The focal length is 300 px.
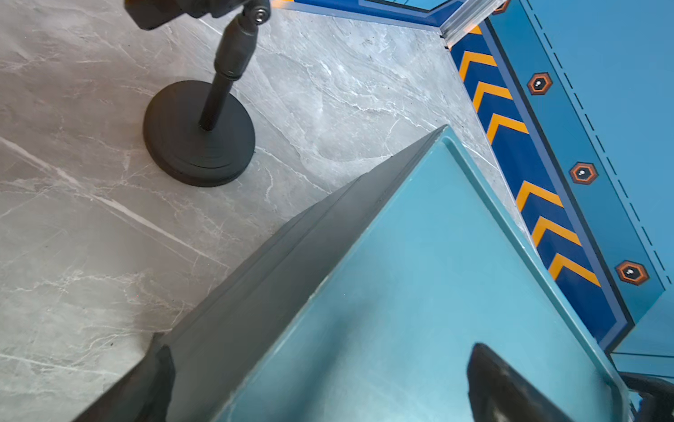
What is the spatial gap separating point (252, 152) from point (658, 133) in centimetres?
68.3

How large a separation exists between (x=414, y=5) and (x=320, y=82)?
34.5 cm

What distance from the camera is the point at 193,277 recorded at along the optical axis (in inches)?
11.22

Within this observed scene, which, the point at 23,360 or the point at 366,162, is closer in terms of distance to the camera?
the point at 23,360

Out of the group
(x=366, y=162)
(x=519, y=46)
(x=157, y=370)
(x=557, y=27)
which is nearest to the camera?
(x=157, y=370)

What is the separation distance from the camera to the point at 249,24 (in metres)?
0.20

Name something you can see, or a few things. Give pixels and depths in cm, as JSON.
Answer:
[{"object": "round-based stand", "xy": [198, 135], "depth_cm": 30.6}]

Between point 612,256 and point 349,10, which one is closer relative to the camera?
point 349,10

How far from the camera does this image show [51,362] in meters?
0.22

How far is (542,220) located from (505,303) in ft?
2.04

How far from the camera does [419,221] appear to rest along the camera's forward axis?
172 millimetres

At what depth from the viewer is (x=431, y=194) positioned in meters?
0.18

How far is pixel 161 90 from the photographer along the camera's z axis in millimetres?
299

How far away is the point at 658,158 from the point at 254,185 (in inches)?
27.09

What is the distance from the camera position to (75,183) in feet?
0.83

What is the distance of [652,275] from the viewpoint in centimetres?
58.9

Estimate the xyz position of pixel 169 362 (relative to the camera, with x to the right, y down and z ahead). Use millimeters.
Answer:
(-50, 41, 90)

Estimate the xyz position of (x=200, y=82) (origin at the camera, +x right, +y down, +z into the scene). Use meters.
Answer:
(-0.154, -0.135, 0.323)
